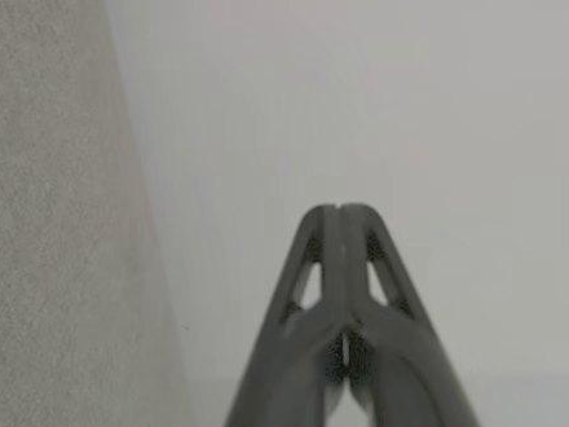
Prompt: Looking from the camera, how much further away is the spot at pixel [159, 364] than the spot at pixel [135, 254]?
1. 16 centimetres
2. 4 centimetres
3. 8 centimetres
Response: 3

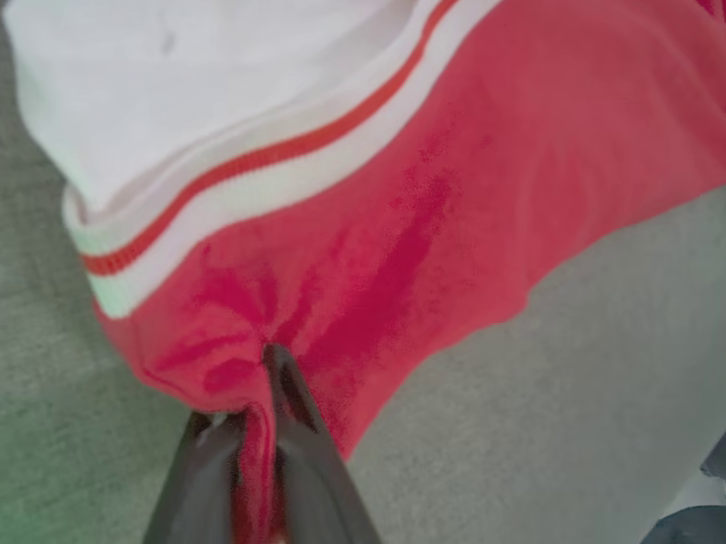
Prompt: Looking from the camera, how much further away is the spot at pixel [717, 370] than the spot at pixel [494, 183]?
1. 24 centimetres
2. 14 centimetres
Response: 2

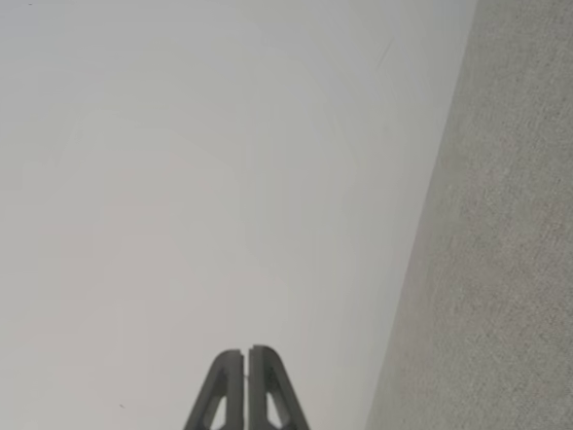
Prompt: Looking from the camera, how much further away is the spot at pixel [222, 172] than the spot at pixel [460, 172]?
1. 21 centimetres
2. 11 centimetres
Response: 1

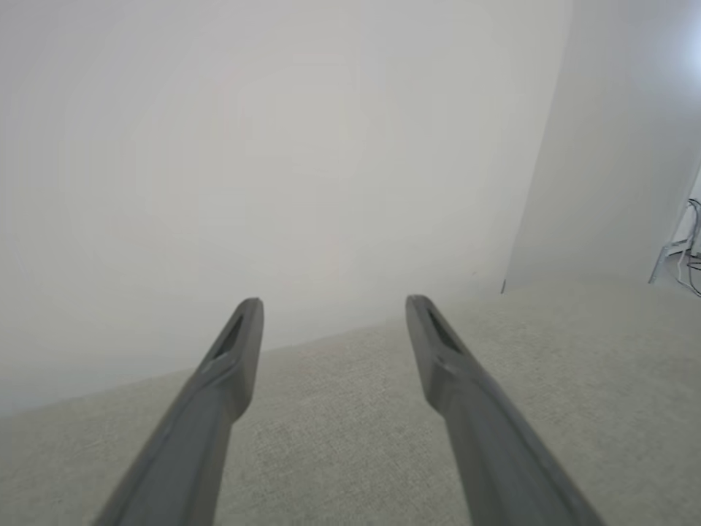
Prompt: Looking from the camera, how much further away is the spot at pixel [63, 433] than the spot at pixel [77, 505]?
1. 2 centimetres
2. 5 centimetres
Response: 2

